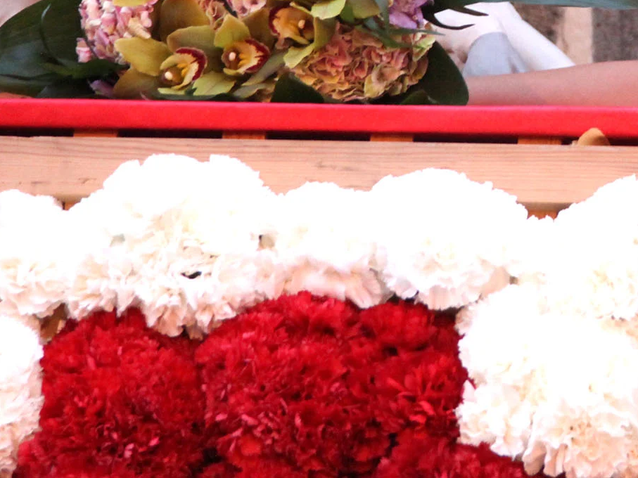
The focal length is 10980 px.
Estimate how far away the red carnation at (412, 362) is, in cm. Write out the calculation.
Endpoints: (391, 301), (391, 440)
Actual size ≈ 8.6 cm
Size in pixels = 440 - 301 = 139 px
Depth = focal length × actual size / size in pixels = 10980 × 8.6 / 139 = 679.3 cm
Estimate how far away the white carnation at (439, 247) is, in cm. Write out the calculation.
Endpoints: (373, 220), (526, 220)
Actual size ≈ 9.5 cm
Size in pixels = 526 - 373 = 153 px
Depth = focal length × actual size / size in pixels = 10980 × 9.5 / 153 = 681.8 cm
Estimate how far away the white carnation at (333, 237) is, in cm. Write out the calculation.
Endpoints: (333, 183), (333, 297)
Actual size ≈ 7.1 cm
Size in pixels = 297 - 183 = 114 px
Depth = focal length × actual size / size in pixels = 10980 × 7.1 / 114 = 683.8 cm
